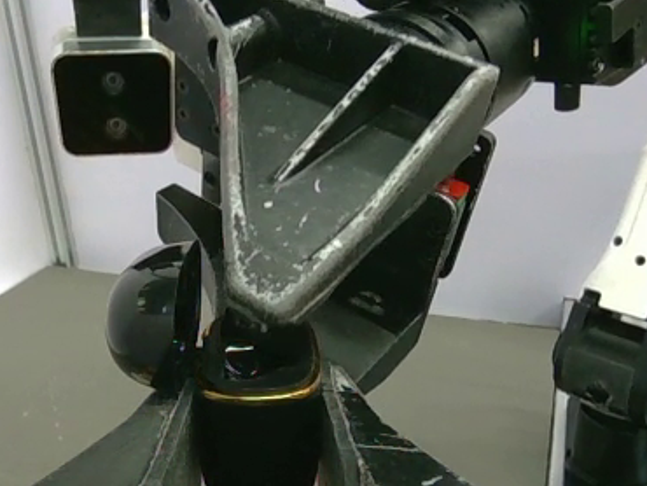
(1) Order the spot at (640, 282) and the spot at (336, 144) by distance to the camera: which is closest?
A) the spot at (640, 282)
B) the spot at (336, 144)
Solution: B
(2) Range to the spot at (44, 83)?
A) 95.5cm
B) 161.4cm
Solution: A
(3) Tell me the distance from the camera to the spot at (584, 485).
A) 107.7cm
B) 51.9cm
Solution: B
